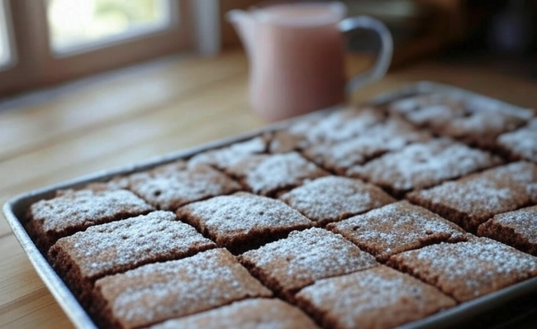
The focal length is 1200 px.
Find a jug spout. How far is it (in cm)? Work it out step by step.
Pixel: (243, 28)
Opposite edges: (235, 9), (253, 54)
Apparent size = √((253 − 235)² + (54 − 9)²) = 48 px
Real size ≈ 4.8 cm
Distance from the camera = focal length × real size / apparent size = 1200 × 4.8 / 48 = 120.0 cm
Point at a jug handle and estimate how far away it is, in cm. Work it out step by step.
Pixel: (383, 50)
Opposite edges: (368, 16), (372, 81)
Apparent size = √((372 − 368)² + (81 − 16)²) = 65 px
Real size ≈ 6.5 cm
Distance from the camera = focal length × real size / apparent size = 1200 × 6.5 / 65 = 120.0 cm
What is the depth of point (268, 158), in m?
1.046
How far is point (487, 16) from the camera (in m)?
1.390
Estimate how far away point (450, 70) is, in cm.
133.8
